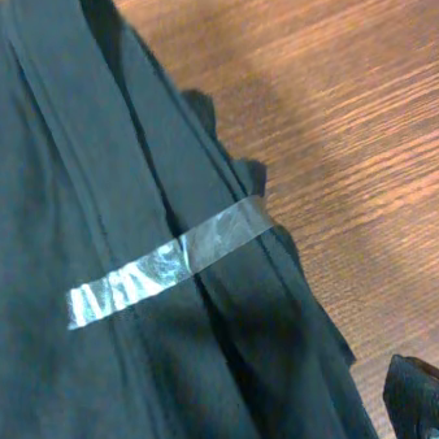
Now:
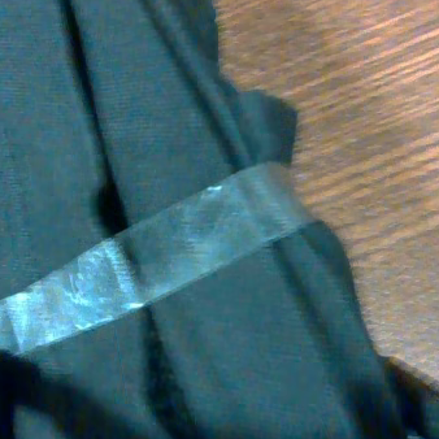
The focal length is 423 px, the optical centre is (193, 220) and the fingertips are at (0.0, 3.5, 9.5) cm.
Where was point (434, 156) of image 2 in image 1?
[353, 181]
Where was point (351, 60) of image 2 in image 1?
[299, 119]
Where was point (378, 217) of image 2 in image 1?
[319, 221]
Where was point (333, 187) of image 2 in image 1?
[291, 203]
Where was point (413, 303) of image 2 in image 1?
[341, 273]
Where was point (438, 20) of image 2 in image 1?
[354, 91]
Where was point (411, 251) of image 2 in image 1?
[339, 242]
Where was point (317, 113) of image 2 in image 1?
[279, 155]
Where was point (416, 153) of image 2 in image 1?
[342, 180]
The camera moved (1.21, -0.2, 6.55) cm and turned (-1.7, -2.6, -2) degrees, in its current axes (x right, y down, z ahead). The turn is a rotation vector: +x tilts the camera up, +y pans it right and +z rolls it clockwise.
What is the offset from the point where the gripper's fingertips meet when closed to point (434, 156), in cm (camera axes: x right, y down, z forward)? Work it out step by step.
In image 1: (353, 181)
Lens distortion: small
Without the rotation = (353, 181) rotated by (1.7, 2.6, 2) degrees = (377, 174)
Parallax in x = 377 - 434 = -57 px
Pixels from centre = 377 - 193 = 184 px
Depth = (focal length * move right - pixels from centre * move ahead) / parallax = (423 * 1.21 - 184 * 6.55) / (-57) = (511.83 - 1205.2) / (-57) = -693.37 / (-57) = 12.2 cm
Right of the camera = (x - centre x) * depth / focal length = (434 - 193) * 12.2 / 423 = 7.0 cm
Down from the camera = (y - centre y) * depth / focal length = (156 - 220) * 12.2 / 423 = -1.8 cm
From the fingertips = (right, down, depth) - fingertips = (7.0, -1.8, 12.2) - (0.0, 3.5, 9.5) = (7.0, -5.3, 2.7) cm
Between the fingers? no
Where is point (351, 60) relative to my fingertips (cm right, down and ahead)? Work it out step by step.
In image 1: (299, 119)
Lens distortion: small
Without the rotation = (299, 119) rotated by (1.7, 2.6, 2) degrees = (324, 108)
Parallax in y = 108 - 60 = 48 px
Pixels from centre = 108 - 220 = -112 px
Depth = (focal length * move down - pixels from centre * move ahead) / parallax = (423 * (-0.2) - (-112) * 6.55) / 48 = (-84.6 - (-733.6)) / 48 = 649 / 48 = 13.5 cm
Right of the camera = (x - centre x) * depth / focal length = (351 - 193) * 13.5 / 423 = 5.0 cm
Down from the camera = (y - centre y) * depth / focal length = (60 - 220) * 13.5 / 423 = -5.1 cm
From the fingertips = (right, down, depth) - fingertips = (5.0, -5.1, 13.5) - (0.0, 3.5, 9.5) = (5.0, -8.6, 4.0) cm
Between the fingers? no
